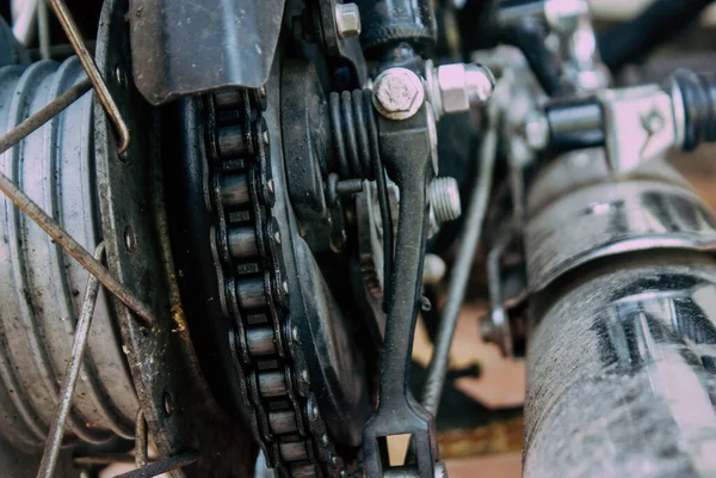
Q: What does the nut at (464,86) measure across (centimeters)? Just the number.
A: 1.4
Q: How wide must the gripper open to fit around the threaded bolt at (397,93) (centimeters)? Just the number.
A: 1.5
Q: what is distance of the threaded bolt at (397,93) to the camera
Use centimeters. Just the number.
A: 36.6
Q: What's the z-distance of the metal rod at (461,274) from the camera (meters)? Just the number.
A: 0.472
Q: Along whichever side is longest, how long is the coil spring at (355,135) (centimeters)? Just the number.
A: 2.6
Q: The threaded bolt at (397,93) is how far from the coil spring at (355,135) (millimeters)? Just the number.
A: 19
